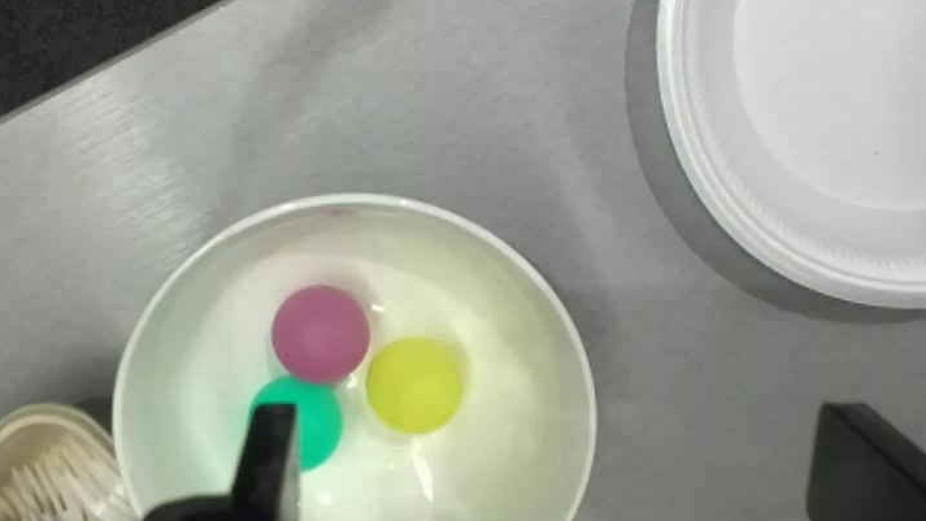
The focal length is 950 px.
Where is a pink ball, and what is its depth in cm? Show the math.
Position in the image: (318, 331)
Endpoints: (272, 334), (369, 334)
Apparent size = 369 - 272 = 97 px
True size ≈ 3.8 cm
Depth = focal length * true size / apparent size = 950 * 3.8 / 97 = 37.2 cm
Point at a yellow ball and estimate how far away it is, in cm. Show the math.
Position in the image: (411, 370)
Endpoints: (366, 385), (461, 385)
Apparent size = 461 - 366 = 95 px
True size ≈ 3.8 cm
Depth = focal length * true size / apparent size = 950 * 3.8 / 95 = 38.0 cm
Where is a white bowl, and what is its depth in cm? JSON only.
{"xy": [440, 509], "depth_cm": 41.3}
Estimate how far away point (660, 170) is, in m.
0.39
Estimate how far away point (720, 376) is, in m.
0.42
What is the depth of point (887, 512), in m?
0.14
